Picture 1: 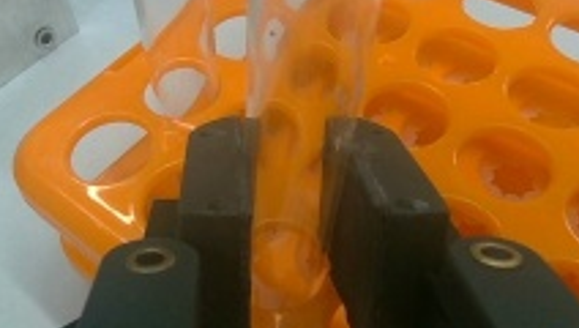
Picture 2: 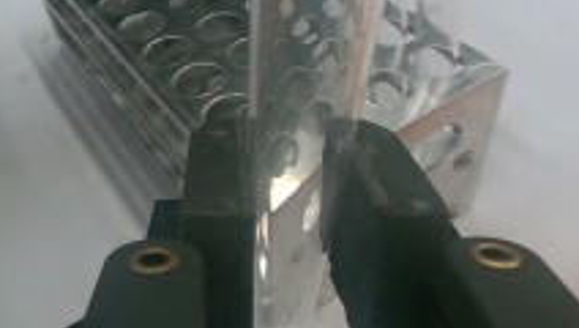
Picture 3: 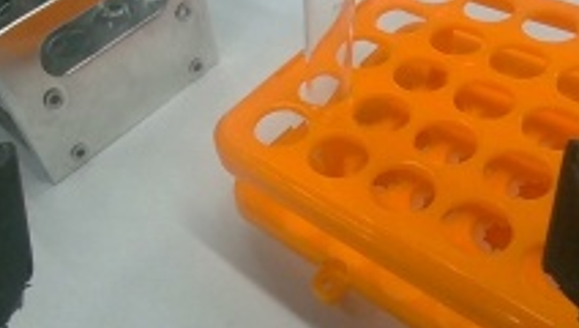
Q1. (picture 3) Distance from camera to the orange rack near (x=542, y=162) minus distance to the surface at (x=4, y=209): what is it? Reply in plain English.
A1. The orange rack near (x=542, y=162) is 87mm farther back.

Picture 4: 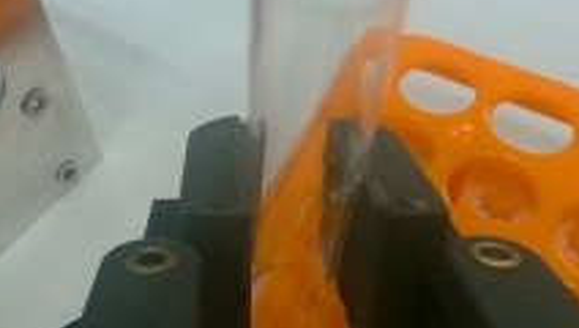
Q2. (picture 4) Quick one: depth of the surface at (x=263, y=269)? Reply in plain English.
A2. Roughly 92mm.

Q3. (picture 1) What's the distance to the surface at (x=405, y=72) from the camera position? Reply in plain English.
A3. Around 136mm.

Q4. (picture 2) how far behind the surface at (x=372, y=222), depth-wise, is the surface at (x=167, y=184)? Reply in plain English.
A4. Looks like 193mm.

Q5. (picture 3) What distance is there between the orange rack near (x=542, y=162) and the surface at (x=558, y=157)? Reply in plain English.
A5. Roughly 5mm.

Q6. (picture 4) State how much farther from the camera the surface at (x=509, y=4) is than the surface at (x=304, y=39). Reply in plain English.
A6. Around 170mm deeper.

